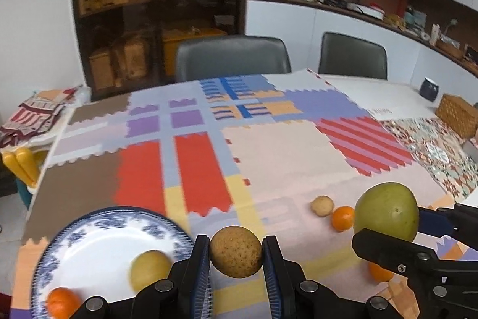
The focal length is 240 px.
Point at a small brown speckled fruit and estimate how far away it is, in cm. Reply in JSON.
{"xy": [236, 250], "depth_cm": 10.8}
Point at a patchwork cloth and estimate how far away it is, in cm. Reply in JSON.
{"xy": [276, 152], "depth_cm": 38.2}
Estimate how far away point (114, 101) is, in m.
0.51
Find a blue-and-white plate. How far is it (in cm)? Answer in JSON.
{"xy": [101, 229], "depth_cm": 25.3}
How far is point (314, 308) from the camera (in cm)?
6.6
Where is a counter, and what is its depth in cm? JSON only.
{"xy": [372, 92], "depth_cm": 64.5}
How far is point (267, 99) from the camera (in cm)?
52.1
